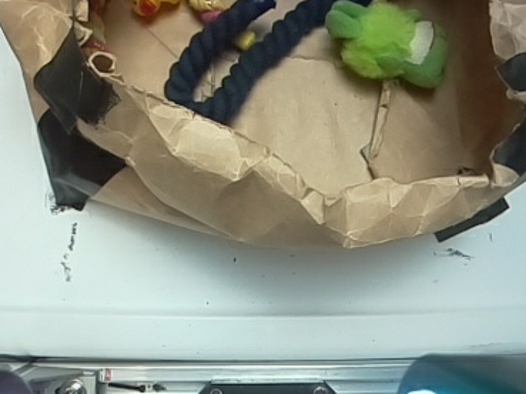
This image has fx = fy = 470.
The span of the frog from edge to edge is 1.9 inches.
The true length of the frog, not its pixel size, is 2.8 inches.
